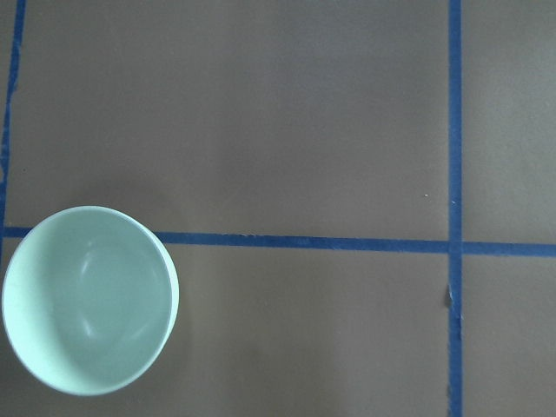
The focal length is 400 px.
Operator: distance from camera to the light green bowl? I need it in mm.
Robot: 345 mm
